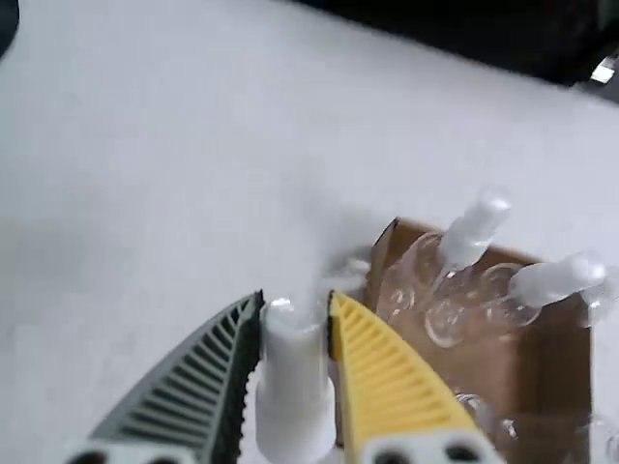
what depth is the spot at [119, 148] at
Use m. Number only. 0.357
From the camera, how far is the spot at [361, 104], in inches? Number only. 16.5
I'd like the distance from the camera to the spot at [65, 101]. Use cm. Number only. 36.6
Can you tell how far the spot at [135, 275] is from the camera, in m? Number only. 0.319
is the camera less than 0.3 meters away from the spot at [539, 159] no
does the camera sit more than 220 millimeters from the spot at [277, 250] yes
